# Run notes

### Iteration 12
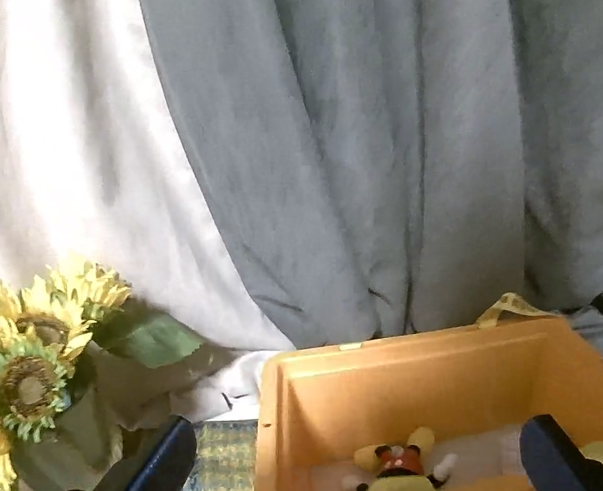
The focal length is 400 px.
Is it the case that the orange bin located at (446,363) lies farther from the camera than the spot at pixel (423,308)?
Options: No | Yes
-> No

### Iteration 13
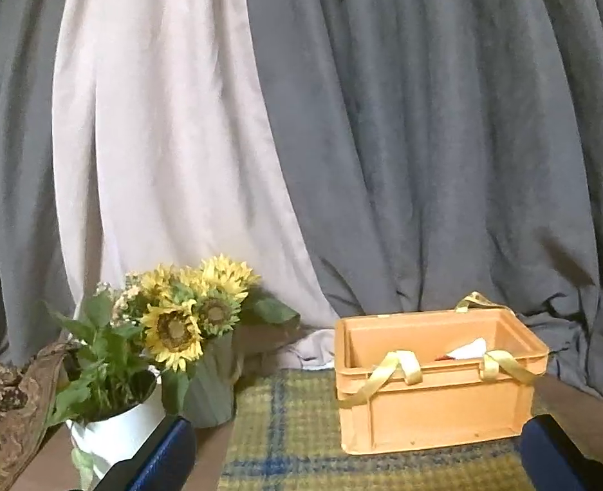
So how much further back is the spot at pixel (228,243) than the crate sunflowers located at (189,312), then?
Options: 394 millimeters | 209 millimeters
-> 209 millimeters
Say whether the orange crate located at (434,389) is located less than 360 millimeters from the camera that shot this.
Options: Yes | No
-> No
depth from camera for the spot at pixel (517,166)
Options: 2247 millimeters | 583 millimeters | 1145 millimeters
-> 583 millimeters
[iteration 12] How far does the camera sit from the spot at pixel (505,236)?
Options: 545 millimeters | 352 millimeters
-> 352 millimeters
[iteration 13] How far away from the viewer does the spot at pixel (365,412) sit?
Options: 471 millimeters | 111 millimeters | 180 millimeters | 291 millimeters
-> 471 millimeters
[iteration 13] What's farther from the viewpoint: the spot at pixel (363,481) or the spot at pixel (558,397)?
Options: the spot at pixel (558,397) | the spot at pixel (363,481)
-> the spot at pixel (558,397)
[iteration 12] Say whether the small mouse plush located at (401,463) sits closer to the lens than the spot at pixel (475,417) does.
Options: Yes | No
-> Yes
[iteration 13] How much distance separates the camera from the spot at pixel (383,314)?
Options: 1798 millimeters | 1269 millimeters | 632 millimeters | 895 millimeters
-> 632 millimeters
